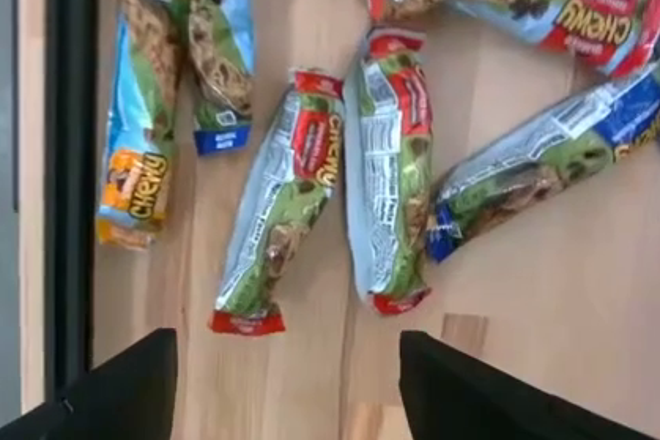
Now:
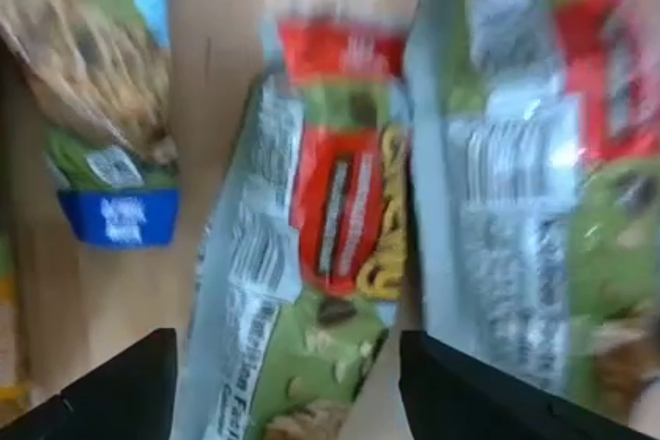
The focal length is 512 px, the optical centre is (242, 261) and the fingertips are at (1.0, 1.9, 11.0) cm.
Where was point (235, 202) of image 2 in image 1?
[270, 141]
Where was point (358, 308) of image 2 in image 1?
[315, 186]
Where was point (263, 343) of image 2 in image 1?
[275, 196]
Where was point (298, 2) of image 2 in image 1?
[303, 67]
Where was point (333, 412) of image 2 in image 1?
[299, 227]
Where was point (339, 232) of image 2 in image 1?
[309, 152]
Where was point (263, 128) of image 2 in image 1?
[285, 111]
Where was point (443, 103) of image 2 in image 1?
[359, 112]
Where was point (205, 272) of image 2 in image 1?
[254, 171]
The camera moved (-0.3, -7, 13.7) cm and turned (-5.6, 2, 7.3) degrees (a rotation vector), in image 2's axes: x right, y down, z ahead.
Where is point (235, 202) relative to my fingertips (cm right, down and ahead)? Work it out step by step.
Same point in image 1: (270, 141)
Lens distortion: small
With the camera's turn undone = (270, 141) rotated by (5.6, -2, -7.3) degrees = (234, 86)
Disparity in y = 86 - 202 = -116 px
Pixels from centre = 86 - 261 = -175 px
Depth = (focal length * move down - pixels from centre * move ahead) / disparity = (512 * (-7) - (-175) * 13.7) / (-116) = (-3584 - (-2397.5)) / (-116) = -1186.5 / (-116) = 10.2 cm
Right of the camera = (x - centre x) * depth / focal length = (235 - 242) * 10.2 / 512 = -0.1 cm
Down from the camera = (y - centre y) * depth / focal length = (202 - 261) * 10.2 / 512 = -1.2 cm
From the fingertips = (right, down, depth) - fingertips = (-0.1, -1.2, 10.2) - (1.0, 1.9, 11.0) = (-1.1, -3.1, -0.8) cm
Between the fingers? no
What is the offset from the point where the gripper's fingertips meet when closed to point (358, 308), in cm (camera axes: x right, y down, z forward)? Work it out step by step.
Same point in image 1: (315, 186)
Lens distortion: small
With the camera's turn undone = (315, 186) rotated by (5.6, -2, -7.3) degrees = (285, 127)
Disparity in y = 127 - 308 = -181 px
Pixels from centre = 127 - 261 = -134 px
Depth = (focal length * move down - pixels from centre * move ahead) / disparity = (512 * (-7) - (-134) * 13.7) / (-181) = (-3584 - (-1835.8)) / (-181) = -1748.2 / (-181) = 9.7 cm
Right of the camera = (x - centre x) * depth / focal length = (358 - 242) * 9.7 / 512 = 2.2 cm
Down from the camera = (y - centre y) * depth / focal length = (308 - 261) * 9.7 / 512 = 0.9 cm
From the fingertips = (right, down, depth) - fingertips = (2.2, 0.9, 9.7) - (1.0, 1.9, 11.0) = (1.2, -1.0, -1.3) cm
Between the fingers? maybe
